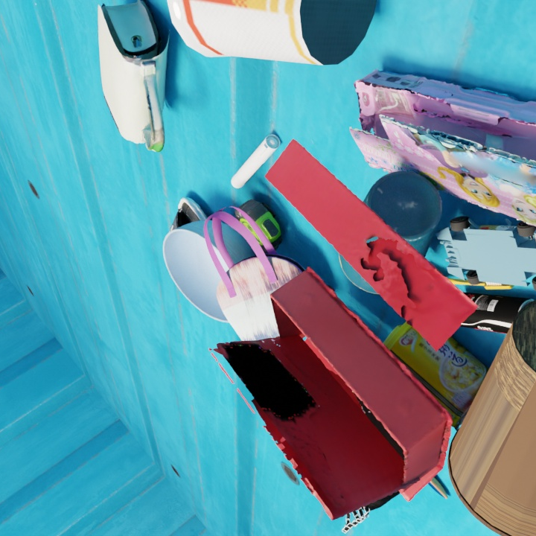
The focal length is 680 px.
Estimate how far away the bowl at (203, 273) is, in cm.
93.8
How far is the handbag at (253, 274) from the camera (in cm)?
82.0
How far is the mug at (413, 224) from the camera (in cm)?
57.9
